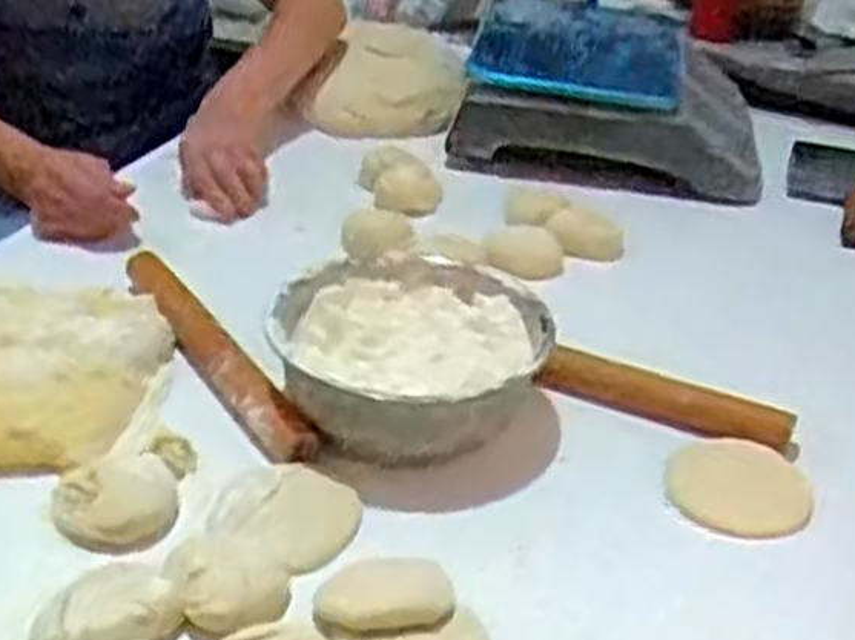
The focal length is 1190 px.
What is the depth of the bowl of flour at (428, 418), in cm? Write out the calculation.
Edge pixels: (267, 341), (555, 341)
Real span ≈ 21.5 cm
Span in pixels = 555 - 267 = 288 px
Distance from the camera = focal length * real span / span in pixels = 1190 * 21.5 / 288 = 88.8 cm
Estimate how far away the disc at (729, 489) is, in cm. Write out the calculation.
Edge pixels: (664, 474), (814, 503)
Real span ≈ 11.1 cm
Span in pixels = sqrt((814 - 664)^2 + (503 - 474)^2) = 153 px
Distance from the camera = focal length * real span / span in pixels = 1190 * 11.1 / 153 = 86.3 cm
